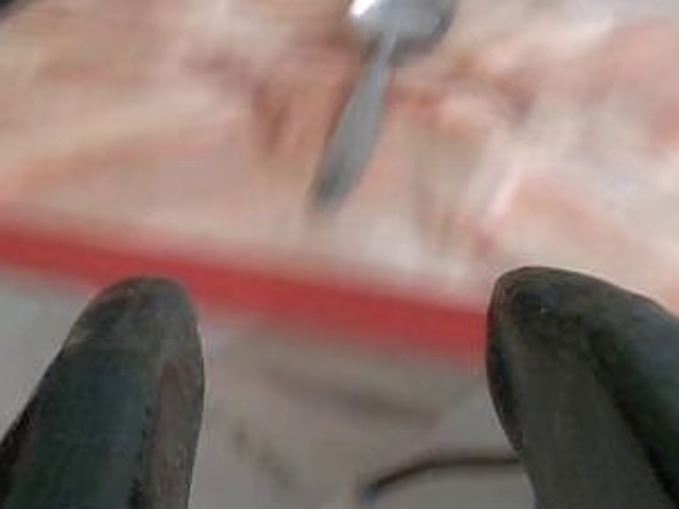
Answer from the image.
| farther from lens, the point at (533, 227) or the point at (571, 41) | the point at (571, 41) |
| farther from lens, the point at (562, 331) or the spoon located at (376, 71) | the spoon located at (376, 71) |
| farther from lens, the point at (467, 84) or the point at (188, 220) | the point at (467, 84) |
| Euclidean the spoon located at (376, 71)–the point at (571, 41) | 119 mm |
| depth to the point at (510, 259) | 228 mm |
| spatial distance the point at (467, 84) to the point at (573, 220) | 99 mm |
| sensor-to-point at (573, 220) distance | 254 mm |
